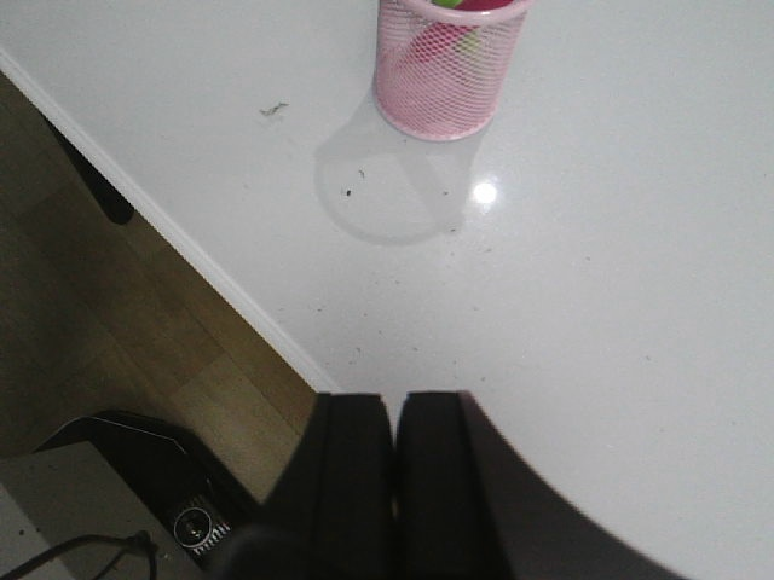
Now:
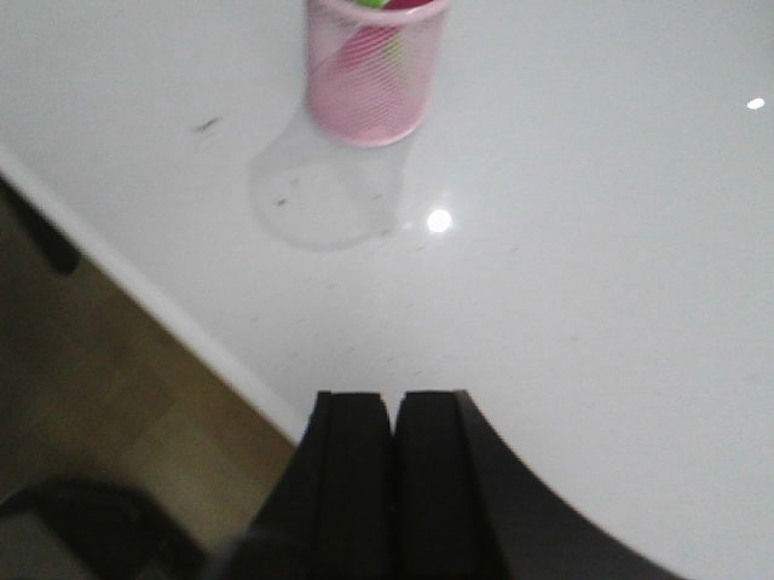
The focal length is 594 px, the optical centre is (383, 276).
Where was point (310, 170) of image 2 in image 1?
[376, 162]
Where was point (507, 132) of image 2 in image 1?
[581, 129]
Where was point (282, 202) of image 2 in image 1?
[348, 192]
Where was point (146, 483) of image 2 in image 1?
[194, 425]
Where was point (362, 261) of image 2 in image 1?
[424, 260]
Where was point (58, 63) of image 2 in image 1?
[133, 37]
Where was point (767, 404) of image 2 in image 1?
out of view
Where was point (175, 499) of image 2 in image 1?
[220, 441]
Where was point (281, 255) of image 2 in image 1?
[344, 249]
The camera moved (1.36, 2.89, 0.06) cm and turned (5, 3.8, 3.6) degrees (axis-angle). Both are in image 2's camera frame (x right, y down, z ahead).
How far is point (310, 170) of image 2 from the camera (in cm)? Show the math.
Match in image 1: (376, 162)
Lens distortion: small
With the camera's turn undone = (376, 162) rotated by (-5, -3.8, -3.6) degrees = (331, 217)
Disparity in y = 217 - 170 = 47 px
Pixels from centre = 217 - 276 = -59 px
Depth = (focal length · move down - pixels from centre · move ahead) / disparity = (594 · 2.89 - (-59) · 0.06) / 47 = (1716.66 - (-3.54)) / 47 = 1720.2 / 47 = 36.6 cm
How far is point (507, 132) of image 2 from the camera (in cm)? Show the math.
Match in image 1: (581, 129)
Lens distortion: small
With the camera's turn undone = (581, 129) rotated by (-5, -3.8, -3.6) degrees = (527, 175)
Disparity in y = 175 - 132 = 43 px
Pixels from centre = 175 - 276 = -101 px
Depth = (focal length · move down - pixels from centre · move ahead) / disparity = (594 · 2.89 - (-101) · 0.06) / 43 = (1716.66 - (-6.06)) / 43 = 1722.72 / 43 = 40.1 cm
